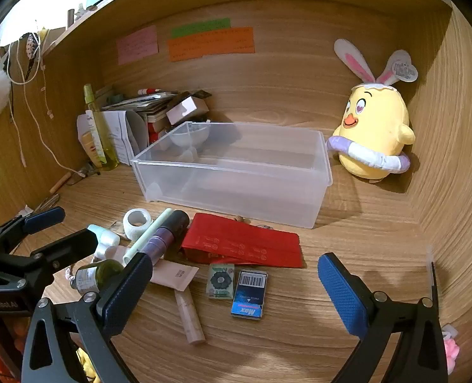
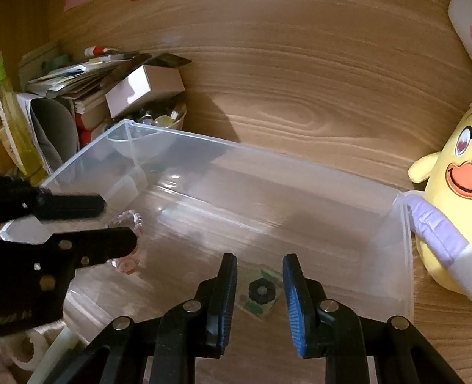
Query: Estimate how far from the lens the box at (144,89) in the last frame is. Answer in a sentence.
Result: Its depth is about 21.8cm.
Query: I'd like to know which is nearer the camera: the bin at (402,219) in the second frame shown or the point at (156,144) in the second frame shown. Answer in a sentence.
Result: Pretty sure it's the bin at (402,219) in the second frame shown.
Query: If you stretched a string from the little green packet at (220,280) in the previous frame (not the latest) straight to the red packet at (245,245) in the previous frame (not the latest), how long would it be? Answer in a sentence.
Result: I'd say 4.6cm.
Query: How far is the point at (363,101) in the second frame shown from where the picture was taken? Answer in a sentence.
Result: Its depth is about 20.8cm.
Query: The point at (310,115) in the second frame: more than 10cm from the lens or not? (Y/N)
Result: Y.
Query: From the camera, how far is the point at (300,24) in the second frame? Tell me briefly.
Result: Somewhere near 18.5cm.
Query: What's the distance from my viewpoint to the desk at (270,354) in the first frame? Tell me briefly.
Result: Estimated at 11.8cm.
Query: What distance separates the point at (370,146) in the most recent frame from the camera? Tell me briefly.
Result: About 23.4cm from the camera.
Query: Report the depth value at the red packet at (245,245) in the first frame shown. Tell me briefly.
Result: Depth: 19.8cm.
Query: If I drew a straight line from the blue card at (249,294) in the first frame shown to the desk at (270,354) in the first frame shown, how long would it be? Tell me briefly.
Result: About 6.1cm.
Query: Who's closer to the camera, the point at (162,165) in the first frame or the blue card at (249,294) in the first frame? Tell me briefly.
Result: Closer: the blue card at (249,294) in the first frame
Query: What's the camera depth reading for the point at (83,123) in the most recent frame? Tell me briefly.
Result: Looks like 23.8cm.
